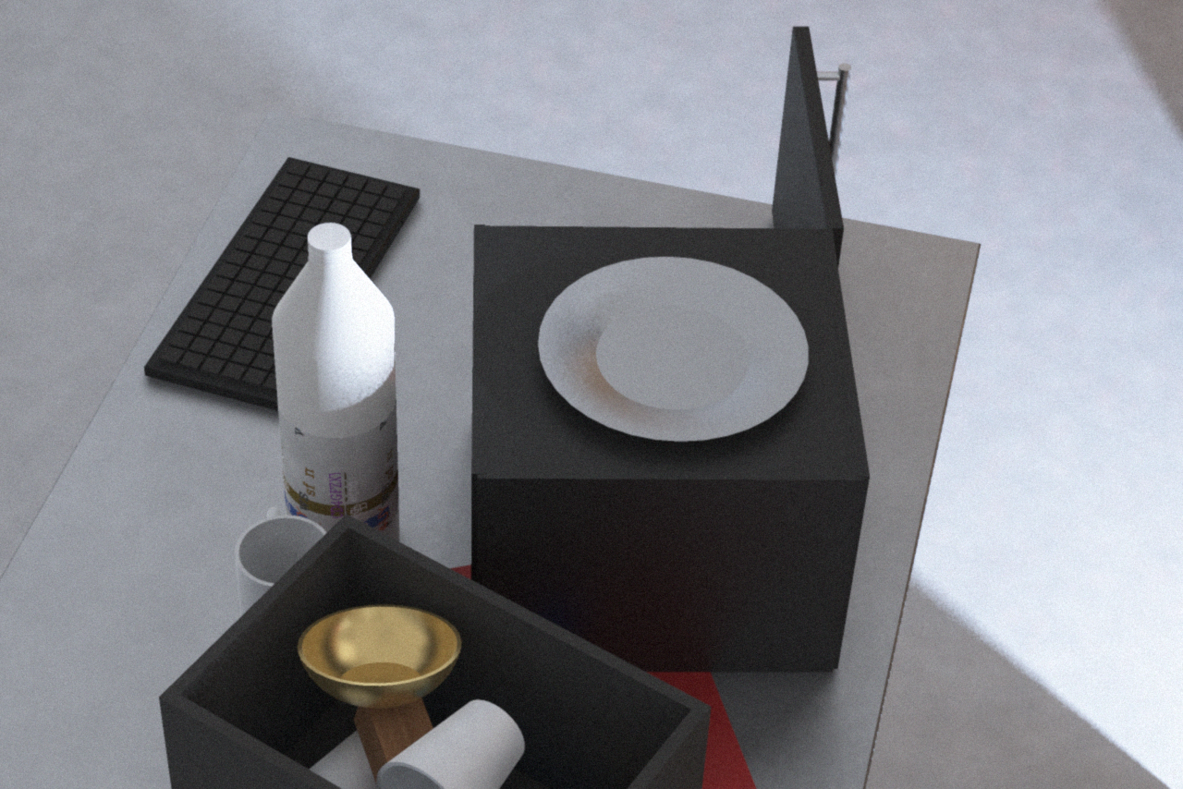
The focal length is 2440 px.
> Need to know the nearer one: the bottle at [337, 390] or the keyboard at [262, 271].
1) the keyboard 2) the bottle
2
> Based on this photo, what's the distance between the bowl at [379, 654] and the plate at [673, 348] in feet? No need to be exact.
1ft.
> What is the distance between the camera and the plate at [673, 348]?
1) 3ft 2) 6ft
2
